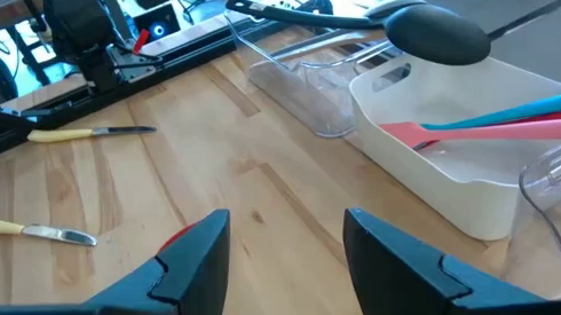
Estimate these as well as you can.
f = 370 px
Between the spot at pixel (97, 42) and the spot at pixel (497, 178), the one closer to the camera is the spot at pixel (497, 178).
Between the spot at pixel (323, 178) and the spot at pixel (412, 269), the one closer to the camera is the spot at pixel (412, 269).
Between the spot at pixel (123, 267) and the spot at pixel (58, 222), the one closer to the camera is the spot at pixel (123, 267).
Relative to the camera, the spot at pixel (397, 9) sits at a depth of 41.4 cm.
